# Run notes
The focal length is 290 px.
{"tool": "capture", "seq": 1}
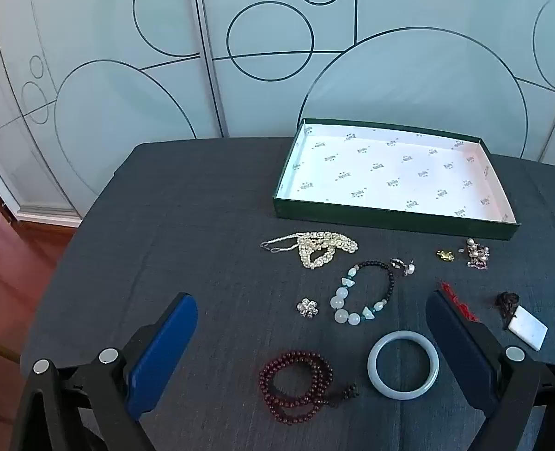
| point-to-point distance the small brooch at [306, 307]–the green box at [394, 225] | 15 cm |
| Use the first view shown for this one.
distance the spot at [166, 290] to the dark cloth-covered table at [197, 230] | 9 cm |
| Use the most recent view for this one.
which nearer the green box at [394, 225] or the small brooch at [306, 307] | The small brooch |
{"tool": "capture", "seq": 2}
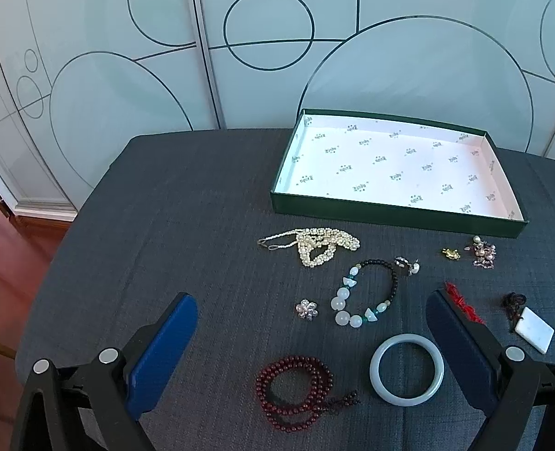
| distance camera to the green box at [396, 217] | 31 cm |
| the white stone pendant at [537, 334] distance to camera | 19 cm |
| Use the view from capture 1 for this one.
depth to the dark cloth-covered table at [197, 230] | 37 cm |
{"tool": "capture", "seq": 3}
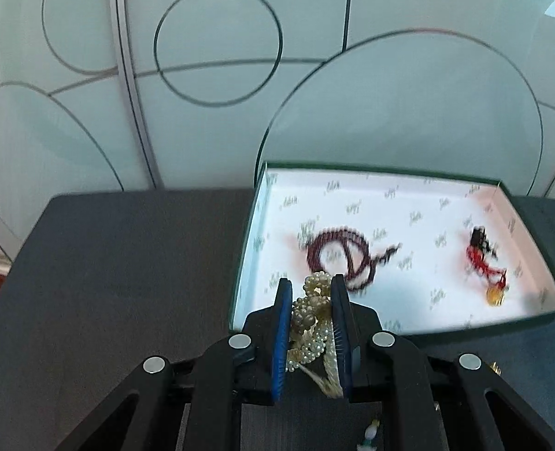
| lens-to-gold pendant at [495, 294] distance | 21 cm |
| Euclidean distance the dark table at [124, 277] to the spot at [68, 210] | 19 cm |
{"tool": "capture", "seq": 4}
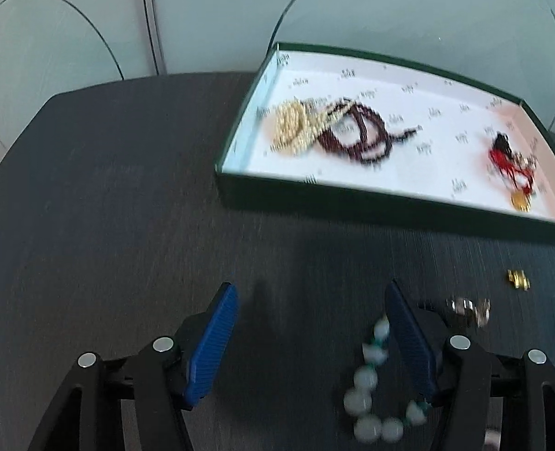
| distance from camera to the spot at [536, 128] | 22 cm |
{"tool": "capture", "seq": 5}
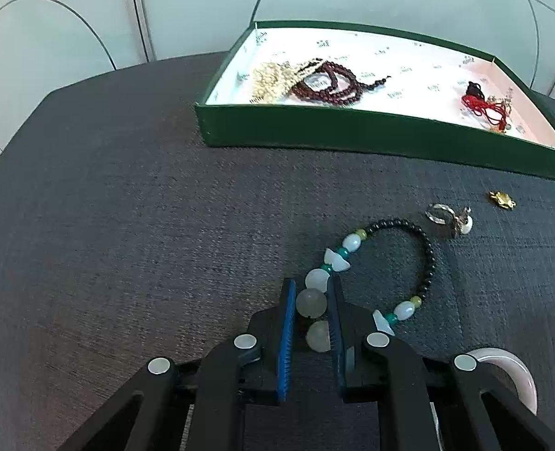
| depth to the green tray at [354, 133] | 17 cm |
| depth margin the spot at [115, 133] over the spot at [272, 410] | 12 cm |
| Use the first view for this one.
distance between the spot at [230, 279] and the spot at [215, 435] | 17 cm |
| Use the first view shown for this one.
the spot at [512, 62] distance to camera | 31 cm |
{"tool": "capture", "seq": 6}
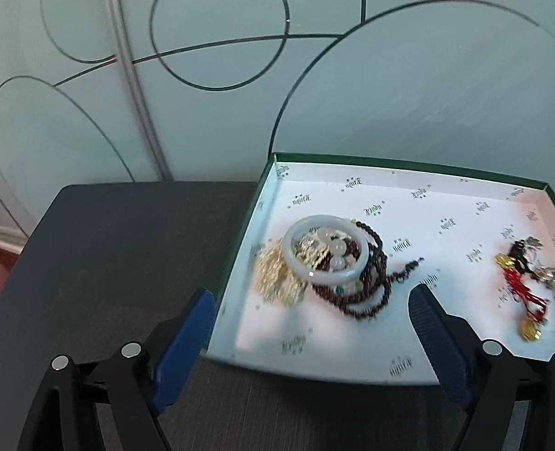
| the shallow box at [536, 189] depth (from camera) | 23 cm |
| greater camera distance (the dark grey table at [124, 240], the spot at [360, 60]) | The dark grey table at [124, 240] |
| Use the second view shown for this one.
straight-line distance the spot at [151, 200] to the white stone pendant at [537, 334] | 54 cm |
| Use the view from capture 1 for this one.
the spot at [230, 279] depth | 32 cm |
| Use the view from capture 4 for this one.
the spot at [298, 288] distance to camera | 16 cm |
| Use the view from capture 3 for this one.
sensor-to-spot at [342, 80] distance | 29 cm |
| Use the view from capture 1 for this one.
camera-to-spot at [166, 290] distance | 32 cm |
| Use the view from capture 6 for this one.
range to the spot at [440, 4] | 17 cm |
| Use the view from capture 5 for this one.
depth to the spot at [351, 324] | 8 cm |
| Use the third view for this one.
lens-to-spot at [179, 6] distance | 23 cm |
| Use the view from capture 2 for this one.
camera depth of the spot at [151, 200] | 40 cm |
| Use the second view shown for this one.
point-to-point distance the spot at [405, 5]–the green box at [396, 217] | 33 cm |
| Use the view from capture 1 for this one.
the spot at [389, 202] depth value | 36 cm |
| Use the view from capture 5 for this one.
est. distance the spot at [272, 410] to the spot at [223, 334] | 4 cm |
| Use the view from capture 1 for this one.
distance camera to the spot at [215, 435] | 20 cm |
